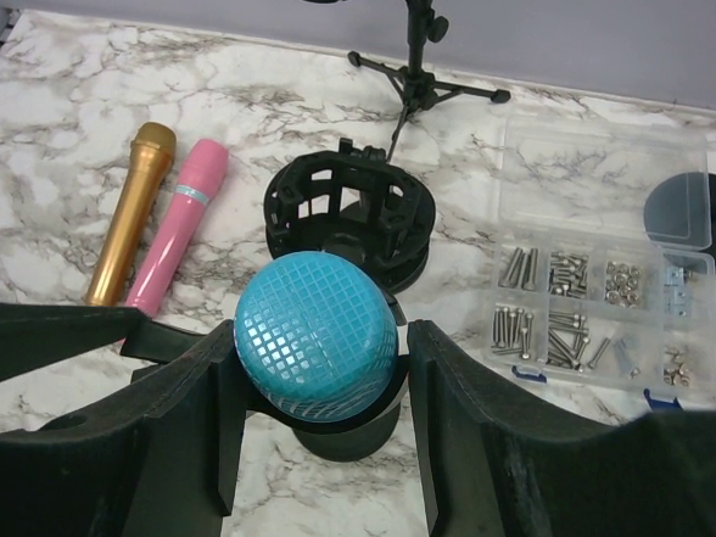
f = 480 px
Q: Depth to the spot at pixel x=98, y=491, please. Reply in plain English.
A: The spot at pixel x=98, y=491 is at a depth of 2.3 inches.
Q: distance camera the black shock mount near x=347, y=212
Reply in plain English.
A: The black shock mount near x=347, y=212 lies at roughly 13.3 inches from the camera.
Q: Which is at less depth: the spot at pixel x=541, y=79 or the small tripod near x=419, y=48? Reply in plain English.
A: Between the spot at pixel x=541, y=79 and the small tripod near x=419, y=48, the one closer to the camera is the small tripod near x=419, y=48.
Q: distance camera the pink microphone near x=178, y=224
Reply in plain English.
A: The distance between the lens and the pink microphone near x=178, y=224 is 19.6 inches.
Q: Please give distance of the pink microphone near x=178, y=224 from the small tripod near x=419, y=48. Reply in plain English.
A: distance from the pink microphone near x=178, y=224 to the small tripod near x=419, y=48 is roughly 11.8 inches
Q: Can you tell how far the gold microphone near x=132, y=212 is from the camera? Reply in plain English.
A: The photo places the gold microphone near x=132, y=212 at a depth of 20.1 inches.
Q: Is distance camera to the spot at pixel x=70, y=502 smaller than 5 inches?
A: yep
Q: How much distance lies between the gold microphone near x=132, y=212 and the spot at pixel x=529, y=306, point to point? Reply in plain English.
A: The 3D distance between the gold microphone near x=132, y=212 and the spot at pixel x=529, y=306 comes to 16.8 inches.
